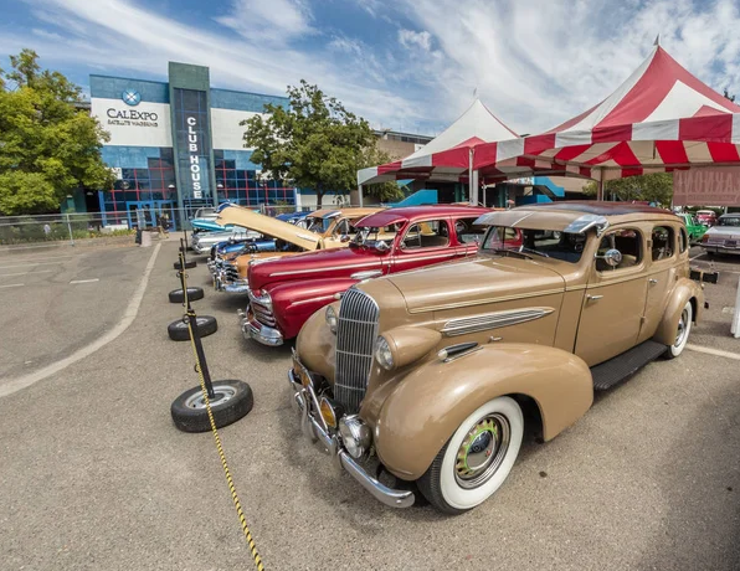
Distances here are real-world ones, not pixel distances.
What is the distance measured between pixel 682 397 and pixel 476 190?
7.58 m

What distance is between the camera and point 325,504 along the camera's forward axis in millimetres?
2555

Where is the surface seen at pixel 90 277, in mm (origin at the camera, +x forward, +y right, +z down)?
(11477, -8219, -239)

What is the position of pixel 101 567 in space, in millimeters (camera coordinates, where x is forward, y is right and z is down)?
(2140, -1473, 1548)

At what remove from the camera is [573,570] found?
2045 mm

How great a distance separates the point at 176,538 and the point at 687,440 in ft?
12.2

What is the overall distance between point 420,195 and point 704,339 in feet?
102

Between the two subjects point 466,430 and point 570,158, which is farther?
point 570,158

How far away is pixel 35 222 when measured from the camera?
1897cm

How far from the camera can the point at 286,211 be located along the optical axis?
92.7 feet

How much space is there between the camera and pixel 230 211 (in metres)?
6.92

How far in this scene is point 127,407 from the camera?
12.8ft

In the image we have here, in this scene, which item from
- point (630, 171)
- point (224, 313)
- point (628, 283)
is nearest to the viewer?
point (628, 283)

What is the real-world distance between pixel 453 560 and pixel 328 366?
4.89ft

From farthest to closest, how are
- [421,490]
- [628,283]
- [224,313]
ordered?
[224,313] > [628,283] > [421,490]

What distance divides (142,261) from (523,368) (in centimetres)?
1582

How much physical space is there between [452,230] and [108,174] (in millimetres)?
27432

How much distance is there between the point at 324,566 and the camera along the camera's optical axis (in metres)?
2.11

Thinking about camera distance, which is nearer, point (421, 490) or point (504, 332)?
point (421, 490)

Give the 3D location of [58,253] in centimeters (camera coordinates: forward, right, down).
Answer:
(1778, -1415, -144)

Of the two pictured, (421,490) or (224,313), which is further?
(224,313)

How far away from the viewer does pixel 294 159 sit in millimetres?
21150

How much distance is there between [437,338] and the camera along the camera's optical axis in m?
2.60
